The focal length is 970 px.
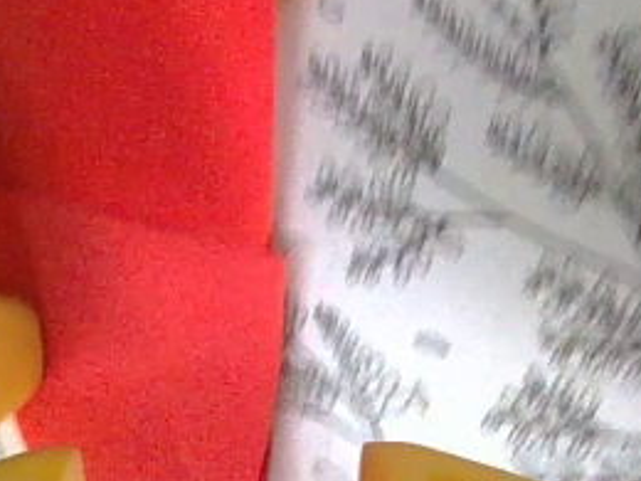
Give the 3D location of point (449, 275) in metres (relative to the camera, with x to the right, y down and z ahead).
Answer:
(0.018, 0.004, 0.139)

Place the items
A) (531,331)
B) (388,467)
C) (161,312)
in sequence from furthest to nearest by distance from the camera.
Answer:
1. (161,312)
2. (531,331)
3. (388,467)

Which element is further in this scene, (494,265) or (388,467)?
(494,265)

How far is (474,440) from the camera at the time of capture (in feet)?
0.462

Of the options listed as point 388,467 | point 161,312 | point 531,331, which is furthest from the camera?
point 161,312

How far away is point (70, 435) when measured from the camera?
0.577 feet

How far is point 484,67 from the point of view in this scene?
0.133 m

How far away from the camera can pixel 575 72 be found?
0.418ft

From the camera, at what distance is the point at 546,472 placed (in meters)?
0.137

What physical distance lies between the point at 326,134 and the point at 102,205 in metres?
0.044

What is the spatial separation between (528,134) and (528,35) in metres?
0.013

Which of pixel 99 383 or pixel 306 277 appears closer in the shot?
pixel 306 277

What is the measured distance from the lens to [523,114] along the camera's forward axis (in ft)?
0.431

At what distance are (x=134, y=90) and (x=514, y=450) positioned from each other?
0.078 m

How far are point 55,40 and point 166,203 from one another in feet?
0.112

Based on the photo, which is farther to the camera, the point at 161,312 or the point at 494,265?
the point at 161,312

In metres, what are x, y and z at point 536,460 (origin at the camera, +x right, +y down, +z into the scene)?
(0.028, 0.029, 0.137)

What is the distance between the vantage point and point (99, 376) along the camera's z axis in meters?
0.170

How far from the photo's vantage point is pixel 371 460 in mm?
91

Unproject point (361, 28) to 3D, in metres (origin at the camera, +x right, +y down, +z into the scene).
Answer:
(0.006, -0.031, 0.140)

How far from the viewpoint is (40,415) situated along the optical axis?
178 millimetres

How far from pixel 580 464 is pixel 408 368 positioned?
0.026 m
